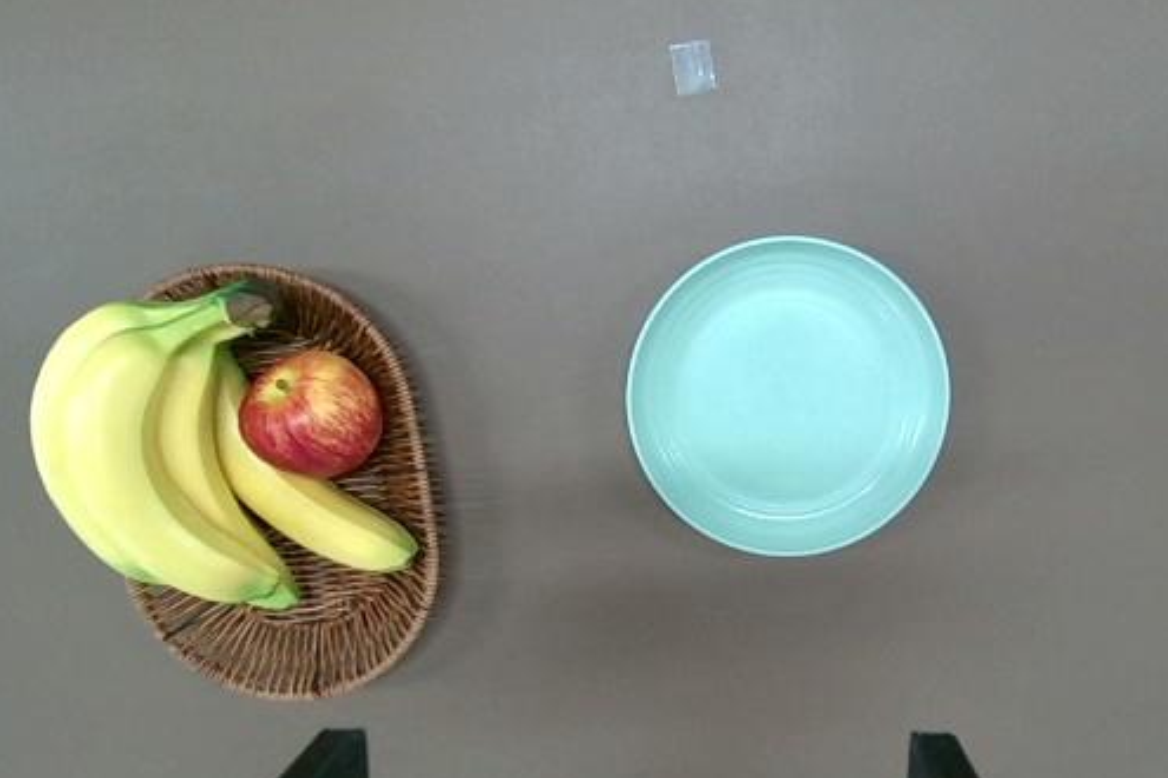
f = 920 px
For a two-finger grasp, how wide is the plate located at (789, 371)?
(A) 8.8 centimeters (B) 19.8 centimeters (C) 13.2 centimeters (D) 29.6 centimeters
B
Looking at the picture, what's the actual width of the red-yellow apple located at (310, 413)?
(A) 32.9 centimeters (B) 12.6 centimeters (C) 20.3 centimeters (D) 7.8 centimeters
D
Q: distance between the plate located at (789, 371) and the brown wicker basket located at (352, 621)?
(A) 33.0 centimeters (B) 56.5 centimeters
A
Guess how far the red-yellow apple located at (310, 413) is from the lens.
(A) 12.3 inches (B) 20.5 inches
B
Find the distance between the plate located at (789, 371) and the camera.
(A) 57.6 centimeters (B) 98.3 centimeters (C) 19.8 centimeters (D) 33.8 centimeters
A
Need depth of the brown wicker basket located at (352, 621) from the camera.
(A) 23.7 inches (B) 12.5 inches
A
